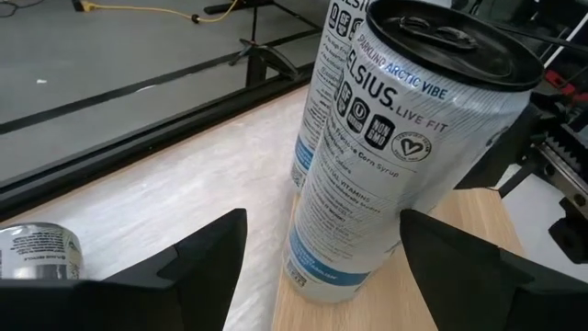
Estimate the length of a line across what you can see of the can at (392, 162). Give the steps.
Physical span: about 15.2 cm
Edge pixels: (321, 300), (468, 17)
Apparent span = sqrt((468 - 321)^2 + (300 - 17)^2) = 319 px
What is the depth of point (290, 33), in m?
2.507
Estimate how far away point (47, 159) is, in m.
1.226
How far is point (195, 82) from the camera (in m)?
1.787
